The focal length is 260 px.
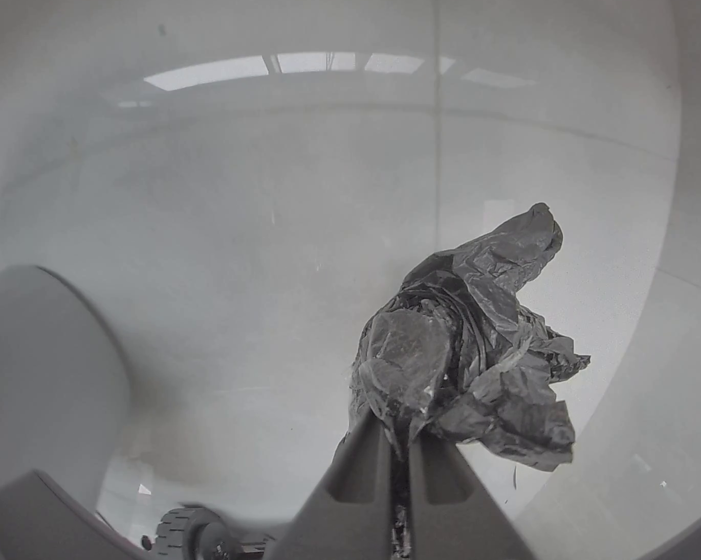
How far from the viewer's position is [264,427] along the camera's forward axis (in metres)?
0.25

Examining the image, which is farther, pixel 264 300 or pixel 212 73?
pixel 264 300

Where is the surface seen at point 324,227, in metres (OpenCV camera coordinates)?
(-0.019, -0.037, 0.186)

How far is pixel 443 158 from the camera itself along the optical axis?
17.7 cm

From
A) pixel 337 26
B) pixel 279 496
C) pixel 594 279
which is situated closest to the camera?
pixel 337 26

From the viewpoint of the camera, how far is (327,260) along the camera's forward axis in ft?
0.64

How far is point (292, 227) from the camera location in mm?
182

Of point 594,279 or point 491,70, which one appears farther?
point 594,279

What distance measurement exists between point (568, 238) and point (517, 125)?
146 millimetres

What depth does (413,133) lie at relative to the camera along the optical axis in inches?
6.56

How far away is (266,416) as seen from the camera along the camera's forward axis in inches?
9.77

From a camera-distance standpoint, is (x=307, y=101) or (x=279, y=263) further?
(x=279, y=263)

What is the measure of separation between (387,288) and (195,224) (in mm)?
152

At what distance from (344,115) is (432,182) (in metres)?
0.08

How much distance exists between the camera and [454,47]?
142mm

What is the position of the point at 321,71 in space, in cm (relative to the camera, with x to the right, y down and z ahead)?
(-2.3, -13.2, 14.1)

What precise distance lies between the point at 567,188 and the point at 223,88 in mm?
312

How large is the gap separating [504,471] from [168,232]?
0.67m

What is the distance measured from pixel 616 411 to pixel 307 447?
0.65m

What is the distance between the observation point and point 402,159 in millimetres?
174

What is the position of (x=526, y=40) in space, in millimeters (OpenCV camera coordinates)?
(141, -204, 140)

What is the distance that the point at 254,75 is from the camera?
0.14 m

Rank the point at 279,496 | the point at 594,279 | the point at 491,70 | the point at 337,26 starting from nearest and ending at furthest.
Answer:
the point at 337,26, the point at 491,70, the point at 594,279, the point at 279,496
